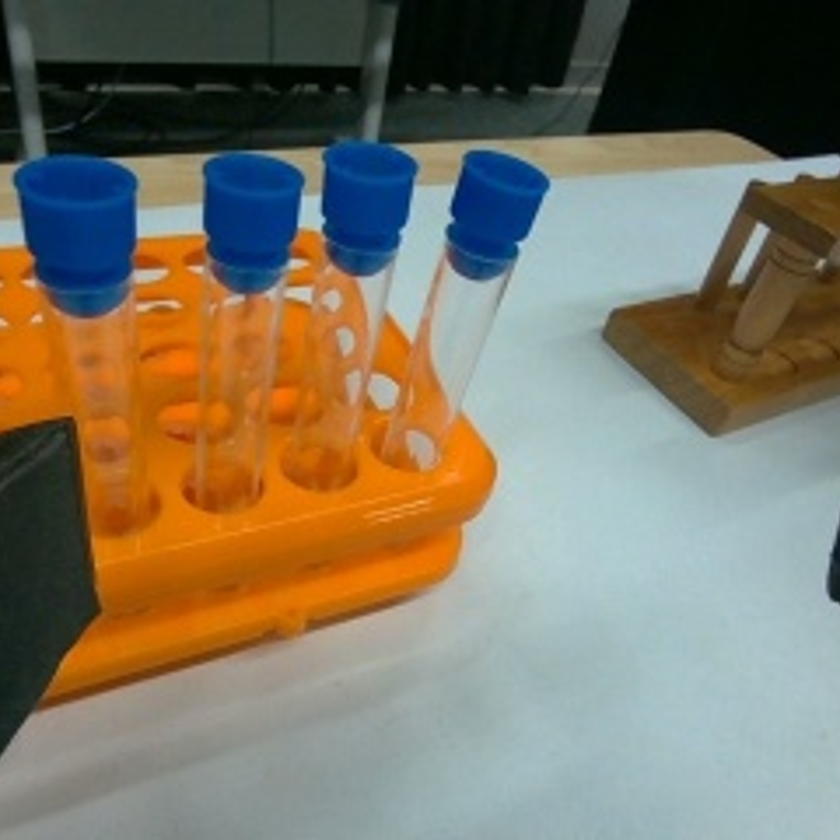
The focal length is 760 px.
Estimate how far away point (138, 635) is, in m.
0.164
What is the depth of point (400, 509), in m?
0.173
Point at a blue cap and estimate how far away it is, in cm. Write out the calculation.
Location: (75, 190)
Endpoints: (75, 159), (75, 313)
Span in the image = 313 - 159 = 154 px
Real span ≈ 2.2 cm
Depth = focal length · real span / span in the image = 760 · 2.2 / 154 = 10.9 cm
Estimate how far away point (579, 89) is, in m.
2.731
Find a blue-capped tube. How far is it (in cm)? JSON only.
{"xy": [505, 183], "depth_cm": 13.3}
